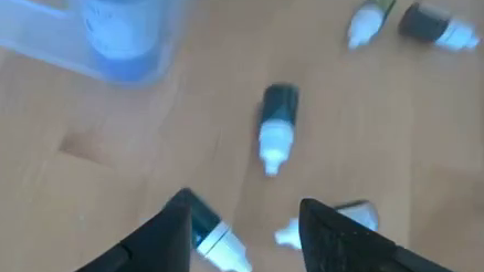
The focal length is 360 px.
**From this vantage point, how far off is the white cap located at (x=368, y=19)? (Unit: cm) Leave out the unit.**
22.0

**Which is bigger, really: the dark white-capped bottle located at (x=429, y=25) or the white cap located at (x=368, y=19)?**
dark white-capped bottle

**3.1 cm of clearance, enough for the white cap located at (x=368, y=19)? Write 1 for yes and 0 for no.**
1

